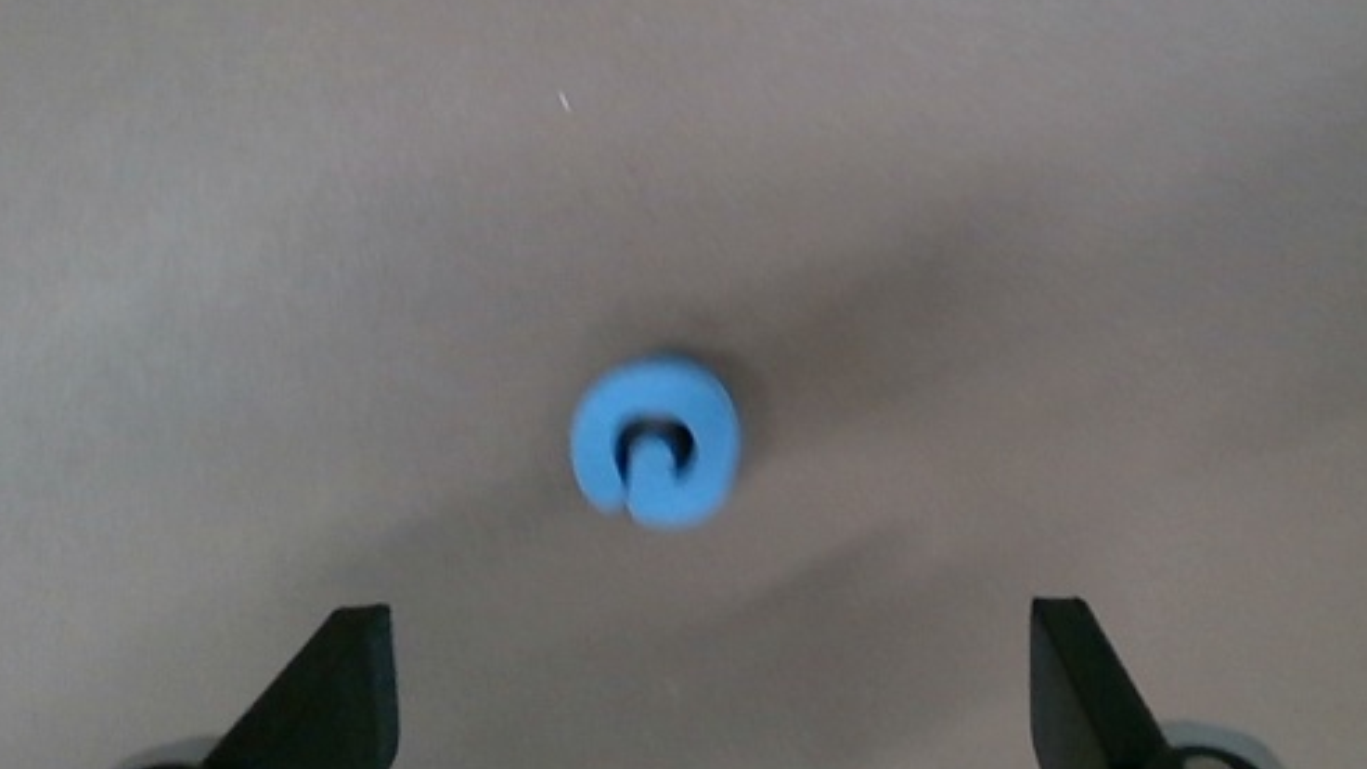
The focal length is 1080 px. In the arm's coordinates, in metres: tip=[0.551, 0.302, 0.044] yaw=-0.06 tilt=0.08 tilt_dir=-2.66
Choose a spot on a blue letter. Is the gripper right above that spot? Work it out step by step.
Blue letter: at (652, 438)
Going straight down, the gripper lands at: (743, 490)
Gap right in the image ≈ -0.016 m
Gap up in the image ≈ 0.014 m
Image right, in the arm's axes = (cos(yaw), sin(yaw)) = (cos(-0.06), sin(-0.06)) = (0.998, -0.060)
Image up, in the arm's axes = (-sin(yaw), cos(yaw)) = (0.060, 0.998)
Move = gap right × image right + gap up × image up = -0.016 × (0.998, -0.060) + 0.014 × (0.060, 0.998) = (-0.015, 0.015) m
Target = tip + move = (0.551, 0.302) + (-0.015, 0.015) = (0.536, 0.317) m
Distance to move = √((-0.015)² + 0.015²) = 0.021 m
Lined up (within 0.02 m)? 0.021 ≥ 0.02, so no
